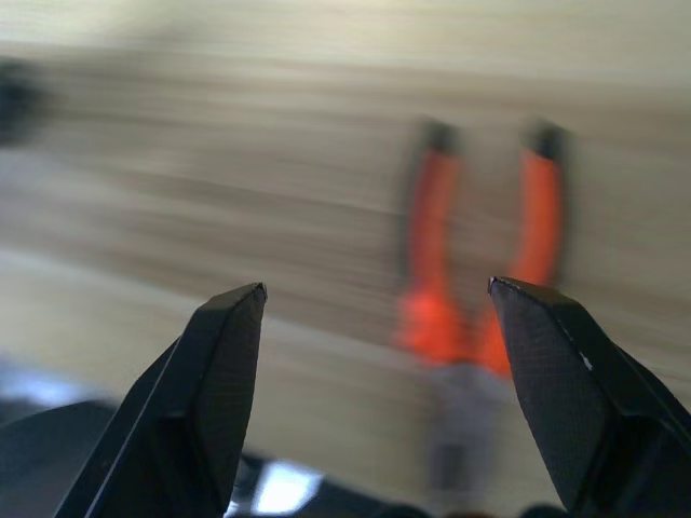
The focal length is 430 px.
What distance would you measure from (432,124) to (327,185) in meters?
0.055

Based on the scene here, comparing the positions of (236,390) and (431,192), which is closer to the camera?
(236,390)

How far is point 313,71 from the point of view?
0.219m

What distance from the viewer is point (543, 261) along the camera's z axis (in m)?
0.159

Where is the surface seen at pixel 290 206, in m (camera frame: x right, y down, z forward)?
(-0.023, -0.023, 0.197)

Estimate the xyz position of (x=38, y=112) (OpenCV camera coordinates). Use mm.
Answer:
(-183, -87, 254)

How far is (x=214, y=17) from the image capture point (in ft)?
0.804

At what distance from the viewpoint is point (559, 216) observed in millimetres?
167

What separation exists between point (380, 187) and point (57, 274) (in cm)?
16.8

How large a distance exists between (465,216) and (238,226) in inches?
4.04

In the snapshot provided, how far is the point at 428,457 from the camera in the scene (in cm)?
15.2

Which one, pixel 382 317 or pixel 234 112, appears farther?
pixel 234 112

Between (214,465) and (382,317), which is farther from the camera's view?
(382,317)

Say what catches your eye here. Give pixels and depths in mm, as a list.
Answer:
- pliers (434, 259): 172 mm

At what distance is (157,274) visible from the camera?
0.662 ft

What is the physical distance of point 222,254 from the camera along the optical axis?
0.648 feet

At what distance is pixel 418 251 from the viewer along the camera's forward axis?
0.174 meters

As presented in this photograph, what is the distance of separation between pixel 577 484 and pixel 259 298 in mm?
72
